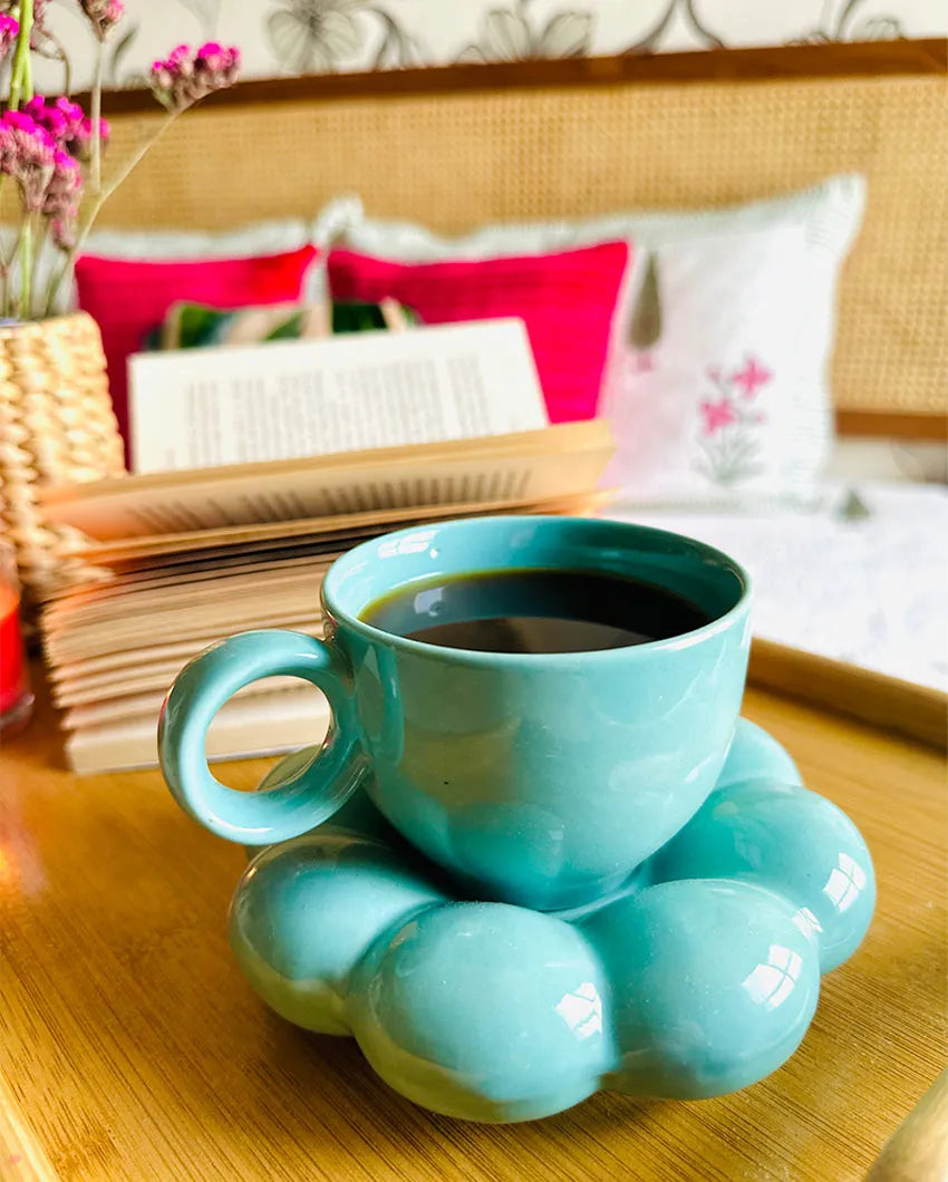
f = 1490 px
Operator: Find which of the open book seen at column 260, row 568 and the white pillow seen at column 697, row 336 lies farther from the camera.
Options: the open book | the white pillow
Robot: the white pillow
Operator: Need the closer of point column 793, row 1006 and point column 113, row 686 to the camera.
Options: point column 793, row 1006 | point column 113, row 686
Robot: point column 793, row 1006
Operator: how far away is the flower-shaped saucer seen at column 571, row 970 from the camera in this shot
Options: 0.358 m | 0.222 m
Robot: 0.358 m
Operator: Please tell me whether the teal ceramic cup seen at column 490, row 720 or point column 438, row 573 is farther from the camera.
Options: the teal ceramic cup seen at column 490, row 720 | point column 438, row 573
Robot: point column 438, row 573
